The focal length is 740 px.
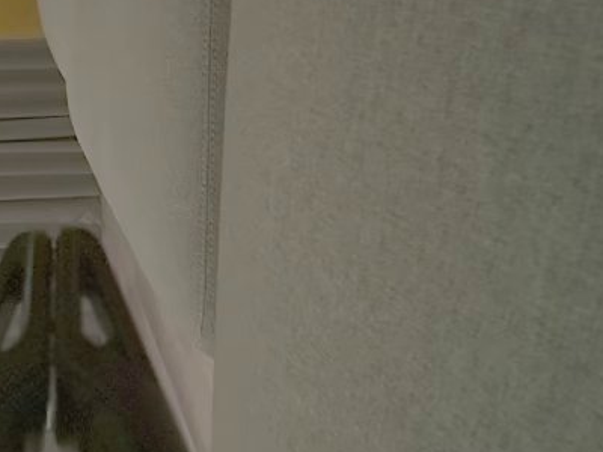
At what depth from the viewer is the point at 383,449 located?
238mm

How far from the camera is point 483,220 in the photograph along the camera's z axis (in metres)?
0.19

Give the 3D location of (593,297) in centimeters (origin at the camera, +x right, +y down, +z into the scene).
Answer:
(5.3, 1.3, 16.7)

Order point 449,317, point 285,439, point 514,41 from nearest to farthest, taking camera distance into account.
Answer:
point 514,41 < point 449,317 < point 285,439

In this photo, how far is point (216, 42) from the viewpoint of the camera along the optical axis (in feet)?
1.88

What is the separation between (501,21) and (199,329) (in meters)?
0.51

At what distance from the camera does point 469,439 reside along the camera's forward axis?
0.20m

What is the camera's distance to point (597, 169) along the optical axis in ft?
0.54

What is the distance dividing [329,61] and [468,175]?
0.268 ft

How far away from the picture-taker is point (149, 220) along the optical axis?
2.349 ft

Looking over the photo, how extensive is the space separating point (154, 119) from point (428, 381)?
19.27 inches

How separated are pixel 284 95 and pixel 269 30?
0.122ft

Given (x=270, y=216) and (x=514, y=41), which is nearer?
(x=514, y=41)

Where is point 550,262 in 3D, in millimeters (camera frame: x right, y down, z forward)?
(48, 7, 176)

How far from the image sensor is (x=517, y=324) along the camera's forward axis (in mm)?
186

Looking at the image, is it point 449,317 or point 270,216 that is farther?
point 270,216

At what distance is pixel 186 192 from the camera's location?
0.63 m

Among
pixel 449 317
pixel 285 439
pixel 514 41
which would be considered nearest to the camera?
pixel 514 41

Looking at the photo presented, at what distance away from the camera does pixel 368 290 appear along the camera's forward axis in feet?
0.79

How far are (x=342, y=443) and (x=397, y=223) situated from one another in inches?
3.18

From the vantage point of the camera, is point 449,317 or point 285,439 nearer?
point 449,317

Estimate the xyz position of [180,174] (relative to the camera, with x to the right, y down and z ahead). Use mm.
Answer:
(-99, -44, 631)

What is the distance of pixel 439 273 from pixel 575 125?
0.06 meters
